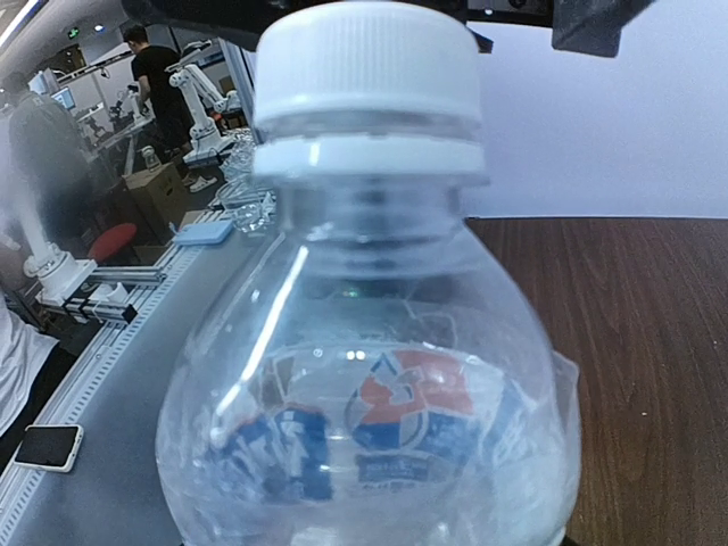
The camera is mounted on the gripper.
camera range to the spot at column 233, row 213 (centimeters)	81.0
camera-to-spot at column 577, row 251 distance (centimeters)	51.5
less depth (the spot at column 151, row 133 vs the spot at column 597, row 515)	spot at column 597, row 515
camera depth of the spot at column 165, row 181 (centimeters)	255.0
